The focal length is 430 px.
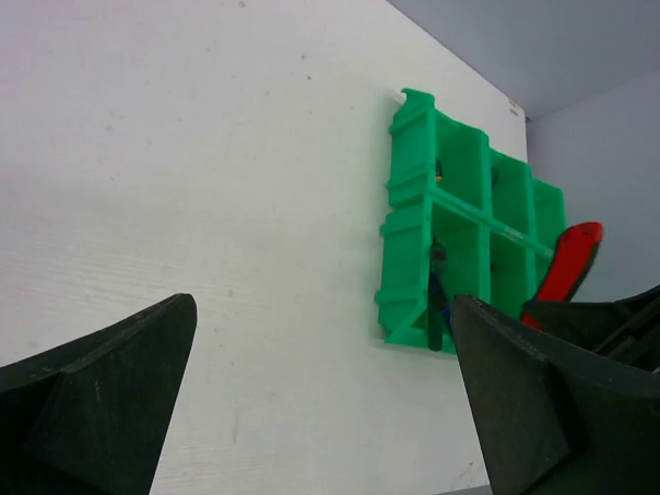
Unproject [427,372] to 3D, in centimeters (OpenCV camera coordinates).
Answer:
(13.0, 16.6, 56.1)

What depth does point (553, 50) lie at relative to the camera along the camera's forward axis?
2.365 ft

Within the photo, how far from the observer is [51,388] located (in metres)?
0.077

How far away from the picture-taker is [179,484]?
0.349 metres

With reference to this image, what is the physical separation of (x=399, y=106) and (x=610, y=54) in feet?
1.341

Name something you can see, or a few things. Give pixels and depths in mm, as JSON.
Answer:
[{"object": "tray", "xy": [408, 239], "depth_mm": 510}]

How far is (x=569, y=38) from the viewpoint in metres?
0.695

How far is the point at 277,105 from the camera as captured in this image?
1.579 feet

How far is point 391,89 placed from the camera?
61.9 centimetres

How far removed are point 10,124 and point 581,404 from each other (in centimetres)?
39.5

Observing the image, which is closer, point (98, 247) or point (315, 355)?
point (98, 247)

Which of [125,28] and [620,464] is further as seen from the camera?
[125,28]

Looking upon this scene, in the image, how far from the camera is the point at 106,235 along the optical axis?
0.348 meters

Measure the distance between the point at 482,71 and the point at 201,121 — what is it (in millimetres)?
581

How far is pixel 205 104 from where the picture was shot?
42.6 cm

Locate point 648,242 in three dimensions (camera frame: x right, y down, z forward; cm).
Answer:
(52.5, -0.9, 68.4)

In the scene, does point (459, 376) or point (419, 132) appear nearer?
point (419, 132)

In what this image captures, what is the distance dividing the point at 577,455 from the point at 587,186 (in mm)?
850
